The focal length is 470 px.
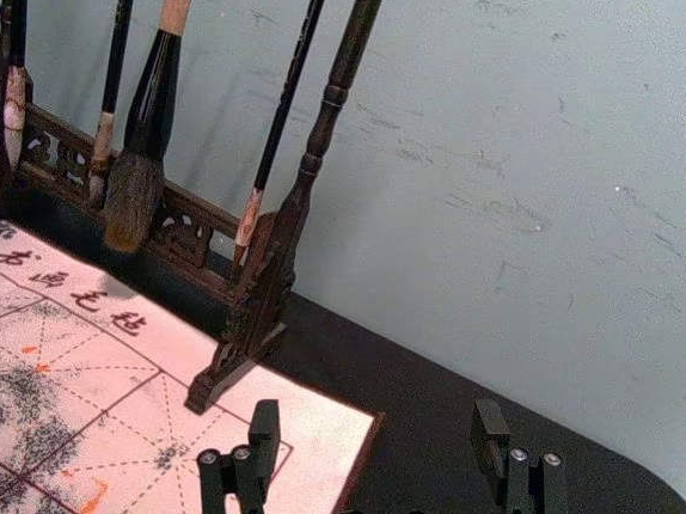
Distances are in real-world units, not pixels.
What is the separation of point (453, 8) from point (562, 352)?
29.1cm

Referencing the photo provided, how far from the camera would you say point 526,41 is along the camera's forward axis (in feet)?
1.11

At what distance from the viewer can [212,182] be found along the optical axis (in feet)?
1.48

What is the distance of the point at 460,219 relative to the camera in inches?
15.44

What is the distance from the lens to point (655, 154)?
13.18 inches

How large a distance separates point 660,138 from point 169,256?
1.178 ft

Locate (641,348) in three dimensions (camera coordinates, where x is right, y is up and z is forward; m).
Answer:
(0.246, -0.075, 0.378)

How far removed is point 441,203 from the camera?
1.290 feet

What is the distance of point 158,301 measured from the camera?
0.37 m

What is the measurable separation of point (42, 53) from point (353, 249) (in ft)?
1.19

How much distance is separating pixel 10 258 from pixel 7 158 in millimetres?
76

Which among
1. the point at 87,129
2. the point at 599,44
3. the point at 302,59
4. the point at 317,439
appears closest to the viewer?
the point at 302,59

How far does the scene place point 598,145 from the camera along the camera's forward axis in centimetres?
34.4

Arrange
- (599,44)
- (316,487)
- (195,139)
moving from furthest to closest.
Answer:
(195,139)
(599,44)
(316,487)

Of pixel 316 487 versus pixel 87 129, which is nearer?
pixel 316 487

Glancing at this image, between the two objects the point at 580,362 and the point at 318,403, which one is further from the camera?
the point at 580,362

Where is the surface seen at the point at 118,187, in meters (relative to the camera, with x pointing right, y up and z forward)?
(-0.138, 0.043, 0.294)

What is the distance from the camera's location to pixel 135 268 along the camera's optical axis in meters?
0.40

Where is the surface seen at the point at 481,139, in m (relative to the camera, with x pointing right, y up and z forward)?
(0.109, 0.093, 0.369)

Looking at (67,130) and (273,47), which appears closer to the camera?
(67,130)

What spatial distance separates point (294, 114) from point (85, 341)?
240 mm

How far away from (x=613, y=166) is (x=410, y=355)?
0.23 m

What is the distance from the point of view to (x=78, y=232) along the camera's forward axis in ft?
1.36
